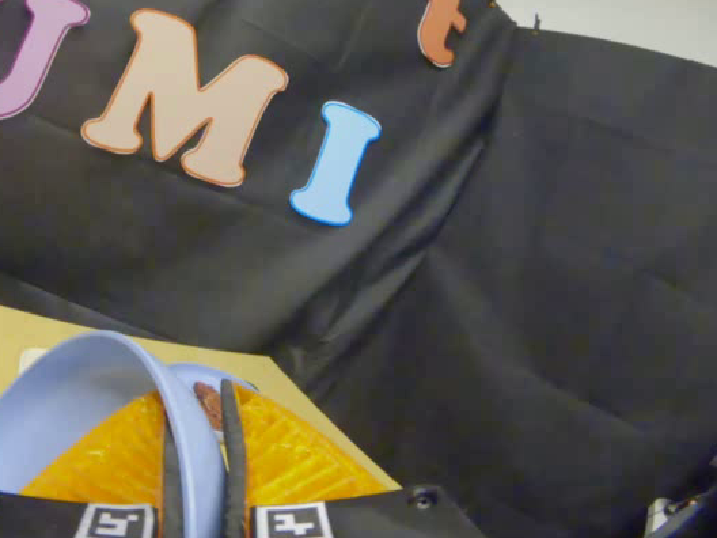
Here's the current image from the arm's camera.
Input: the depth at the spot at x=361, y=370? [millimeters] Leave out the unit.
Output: 1252
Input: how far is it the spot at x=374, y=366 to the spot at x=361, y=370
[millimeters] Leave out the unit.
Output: 38
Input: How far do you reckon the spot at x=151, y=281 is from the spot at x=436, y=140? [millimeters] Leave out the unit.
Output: 853
